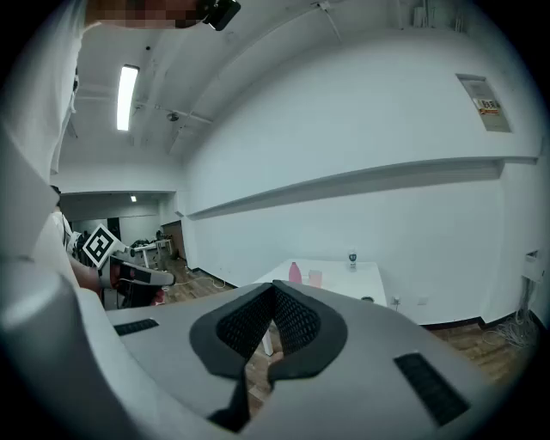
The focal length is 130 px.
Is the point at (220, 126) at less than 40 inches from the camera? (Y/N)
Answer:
N
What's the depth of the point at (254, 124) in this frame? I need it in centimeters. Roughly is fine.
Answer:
The point at (254, 124) sits 142 centimeters from the camera.
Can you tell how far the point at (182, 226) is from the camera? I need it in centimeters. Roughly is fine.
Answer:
Seen from the camera, the point at (182, 226) lies at a depth of 331 centimeters.
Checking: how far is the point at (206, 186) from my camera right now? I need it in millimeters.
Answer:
From where the picture was taken, the point at (206, 186) is about 2254 millimeters away.
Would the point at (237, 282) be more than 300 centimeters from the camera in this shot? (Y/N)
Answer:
N
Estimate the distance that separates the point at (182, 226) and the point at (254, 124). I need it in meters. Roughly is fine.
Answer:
The point at (182, 226) and the point at (254, 124) are 3.31 meters apart.
